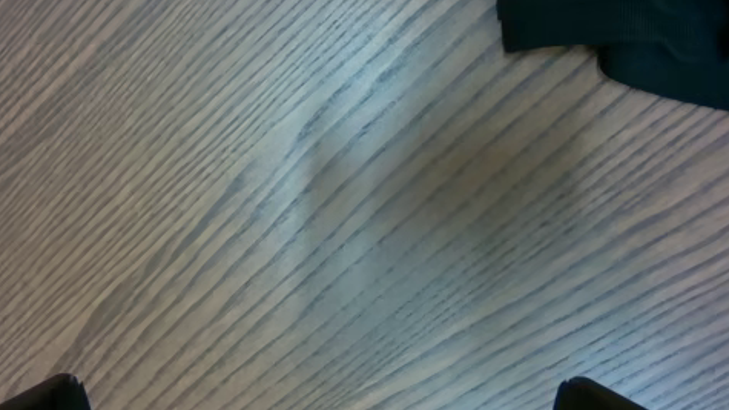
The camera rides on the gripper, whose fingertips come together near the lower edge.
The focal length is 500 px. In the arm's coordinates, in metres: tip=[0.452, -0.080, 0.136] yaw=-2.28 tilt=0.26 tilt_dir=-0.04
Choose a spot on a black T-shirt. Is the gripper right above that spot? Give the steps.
Black T-shirt: pixel (646, 8)
Spot straight below the gripper: (371, 228)
Error right in the picture ≈ 0.098 m
Error up in the picture ≈ 0.090 m
Picture right, in the arm's axes = (cos(yaw), sin(yaw)) = (cos(-2.28), sin(-2.28)) = (-0.651, -0.759)
Picture up, in the arm's axes = (-sin(yaw), cos(yaw)) = (0.759, -0.651)
Move = error right × picture right + error up × picture up = 0.098 × (-0.651, -0.759) + 0.090 × (0.759, -0.651) = (0.005, -0.133) m
Target = tip + move = (0.452, -0.080) + (0.005, -0.133) = (0.457, -0.213) m
Length of the move = √(0.005² + (-0.133)²) = 0.133 m
Lined up (within 0.02 m)? 0.133 ≥ 0.02, so no
